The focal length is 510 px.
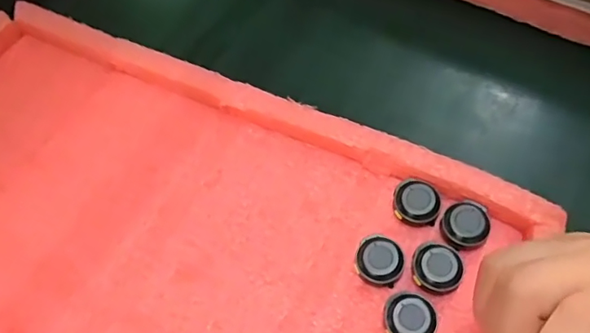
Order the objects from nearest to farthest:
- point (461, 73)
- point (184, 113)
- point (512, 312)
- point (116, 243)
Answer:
point (512, 312)
point (116, 243)
point (184, 113)
point (461, 73)

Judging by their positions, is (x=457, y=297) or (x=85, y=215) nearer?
(x=457, y=297)

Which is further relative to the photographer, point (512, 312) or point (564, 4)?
point (564, 4)

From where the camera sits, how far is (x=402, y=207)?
1.083 ft

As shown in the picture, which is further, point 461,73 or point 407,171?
point 461,73

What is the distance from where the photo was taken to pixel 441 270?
0.998ft

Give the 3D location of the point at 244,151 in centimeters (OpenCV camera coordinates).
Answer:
(-3.6, -1.1, 36.6)

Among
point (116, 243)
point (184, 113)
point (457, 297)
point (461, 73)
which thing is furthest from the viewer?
point (461, 73)

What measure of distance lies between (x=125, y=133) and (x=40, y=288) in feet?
0.396

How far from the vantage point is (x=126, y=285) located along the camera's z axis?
1.063ft

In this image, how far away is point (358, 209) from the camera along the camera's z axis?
1.120ft

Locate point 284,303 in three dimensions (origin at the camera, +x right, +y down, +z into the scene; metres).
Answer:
(-0.006, 0.084, 0.315)

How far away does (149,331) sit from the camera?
310 mm

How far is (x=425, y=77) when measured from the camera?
429mm

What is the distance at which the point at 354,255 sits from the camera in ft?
1.065

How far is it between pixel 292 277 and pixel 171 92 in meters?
0.172

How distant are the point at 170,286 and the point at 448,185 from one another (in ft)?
0.618

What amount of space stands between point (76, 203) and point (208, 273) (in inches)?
4.23

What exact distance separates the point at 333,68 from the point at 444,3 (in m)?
0.113

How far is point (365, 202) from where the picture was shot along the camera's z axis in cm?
34.3

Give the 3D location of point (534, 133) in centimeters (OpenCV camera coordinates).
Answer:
(18.7, -2.6, 40.0)

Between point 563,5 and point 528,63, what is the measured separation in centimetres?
4.9

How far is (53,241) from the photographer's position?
338 millimetres
